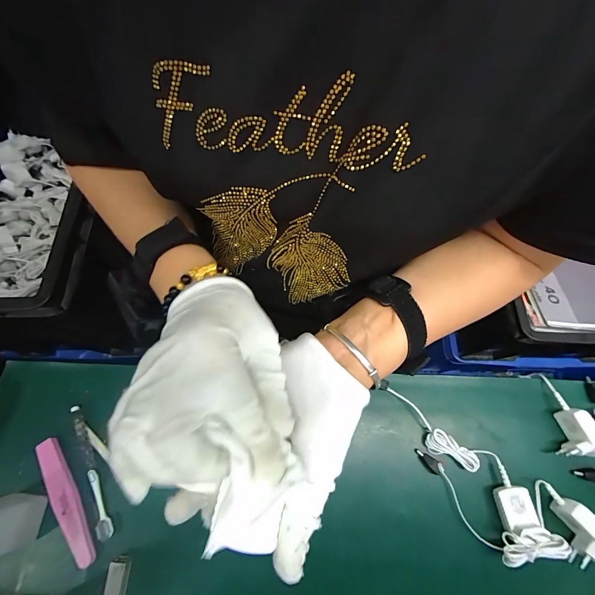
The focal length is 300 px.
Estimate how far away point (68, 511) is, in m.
0.41
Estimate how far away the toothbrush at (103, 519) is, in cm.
41.2
